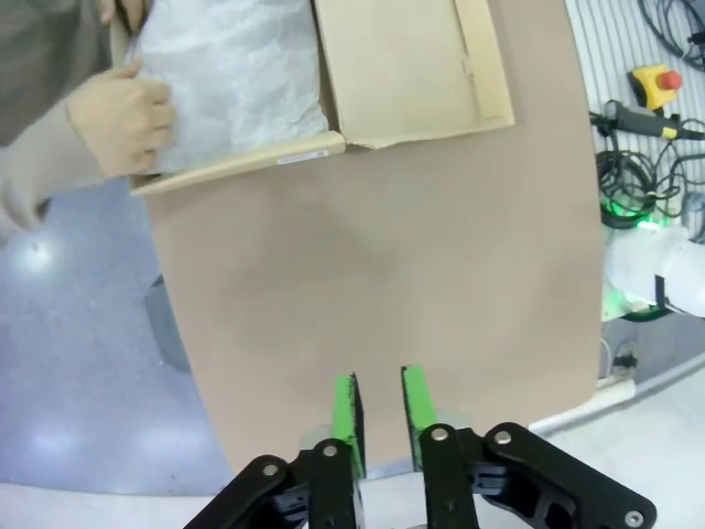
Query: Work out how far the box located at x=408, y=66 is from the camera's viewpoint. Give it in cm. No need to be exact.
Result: 37
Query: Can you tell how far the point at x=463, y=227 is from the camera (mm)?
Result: 489
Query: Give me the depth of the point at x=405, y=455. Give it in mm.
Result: 563
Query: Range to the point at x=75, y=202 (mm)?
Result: 1304
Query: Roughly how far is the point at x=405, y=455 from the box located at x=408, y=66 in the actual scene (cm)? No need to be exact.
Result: 53
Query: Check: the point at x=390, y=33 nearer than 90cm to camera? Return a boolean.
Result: True
